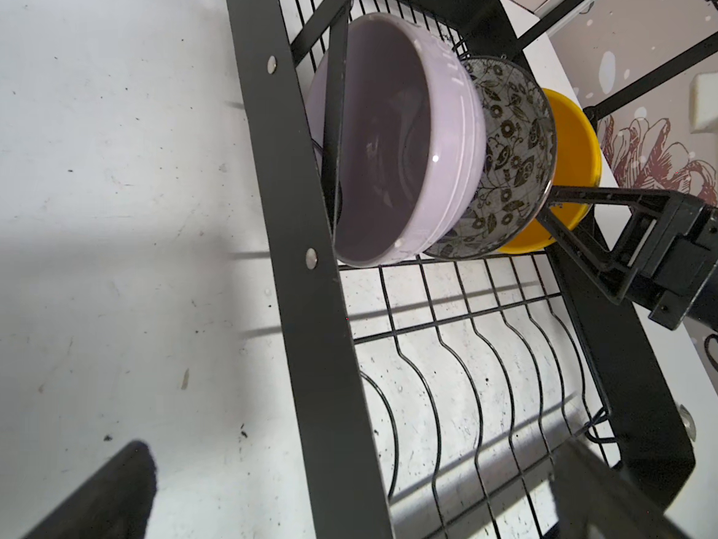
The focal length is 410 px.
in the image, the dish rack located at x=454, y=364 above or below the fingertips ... above
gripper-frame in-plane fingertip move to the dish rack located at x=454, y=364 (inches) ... right: 3; down: 4
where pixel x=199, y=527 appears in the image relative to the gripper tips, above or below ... below
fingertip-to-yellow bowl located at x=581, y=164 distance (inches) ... 10
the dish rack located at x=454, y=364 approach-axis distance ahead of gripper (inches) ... 6
